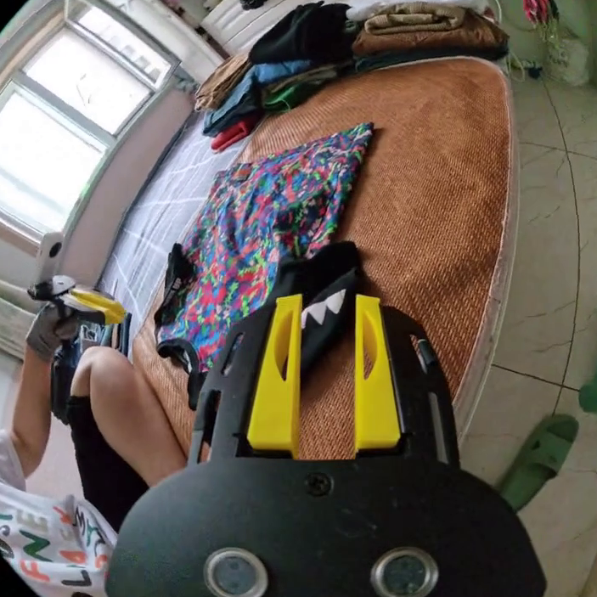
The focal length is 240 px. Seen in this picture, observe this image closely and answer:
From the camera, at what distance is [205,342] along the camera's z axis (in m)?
0.447

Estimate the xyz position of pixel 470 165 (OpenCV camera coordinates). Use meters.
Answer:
(0.250, -0.206, 0.266)

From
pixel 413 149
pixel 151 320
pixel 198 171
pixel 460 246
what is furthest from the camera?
pixel 198 171

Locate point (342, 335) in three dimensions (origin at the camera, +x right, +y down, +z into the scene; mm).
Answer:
(54, 46, 292)

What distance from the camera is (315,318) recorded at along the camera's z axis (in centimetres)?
28.4

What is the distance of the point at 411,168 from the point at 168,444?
0.689 m

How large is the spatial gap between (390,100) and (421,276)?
1.616 ft

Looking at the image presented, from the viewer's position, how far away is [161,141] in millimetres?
2010

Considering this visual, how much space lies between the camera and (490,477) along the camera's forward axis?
1.601 ft

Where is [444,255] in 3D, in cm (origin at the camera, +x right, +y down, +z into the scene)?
(17.4, -5.4, 25.0)

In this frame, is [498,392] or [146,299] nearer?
[498,392]

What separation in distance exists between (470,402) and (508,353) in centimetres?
66.5

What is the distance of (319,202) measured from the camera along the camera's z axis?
15.38 inches

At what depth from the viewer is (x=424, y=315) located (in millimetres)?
243

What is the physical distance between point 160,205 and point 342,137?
1.247 metres

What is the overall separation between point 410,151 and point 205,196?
2.419 feet

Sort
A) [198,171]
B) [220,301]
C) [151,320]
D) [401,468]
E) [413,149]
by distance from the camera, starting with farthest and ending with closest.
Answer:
[198,171], [151,320], [220,301], [413,149], [401,468]

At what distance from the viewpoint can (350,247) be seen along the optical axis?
31.4cm

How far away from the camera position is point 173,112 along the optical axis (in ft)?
6.395

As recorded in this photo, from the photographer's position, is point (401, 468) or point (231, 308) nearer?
point (401, 468)

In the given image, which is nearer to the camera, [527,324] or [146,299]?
[527,324]

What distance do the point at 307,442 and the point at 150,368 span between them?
52.7 centimetres

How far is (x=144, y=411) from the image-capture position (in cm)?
45.4
